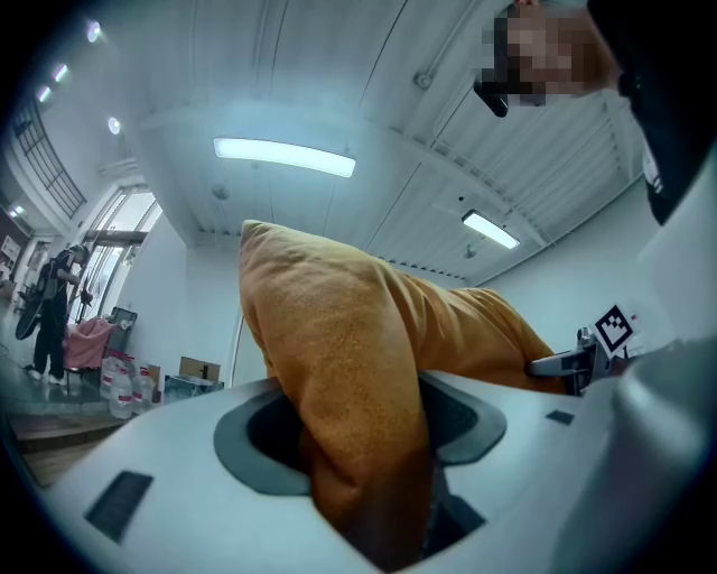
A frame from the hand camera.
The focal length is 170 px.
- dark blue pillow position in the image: Not found
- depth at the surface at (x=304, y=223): 7 feet
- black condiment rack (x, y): Not in frame
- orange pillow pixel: (x=346, y=391)
